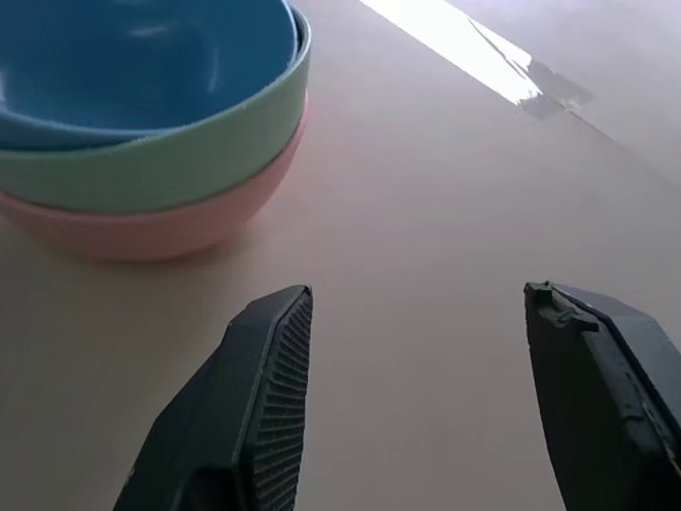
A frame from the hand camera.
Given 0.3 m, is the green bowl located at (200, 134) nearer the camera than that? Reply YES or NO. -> YES
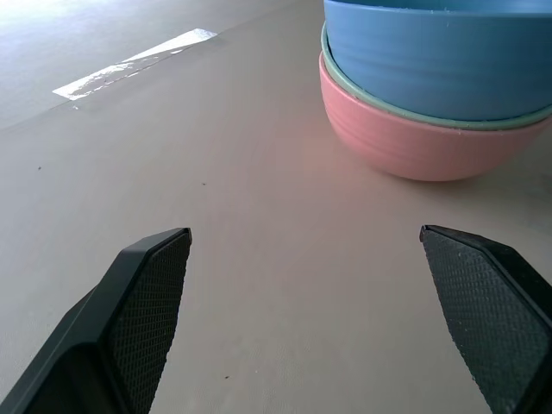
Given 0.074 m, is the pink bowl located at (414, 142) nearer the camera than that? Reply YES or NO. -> NO
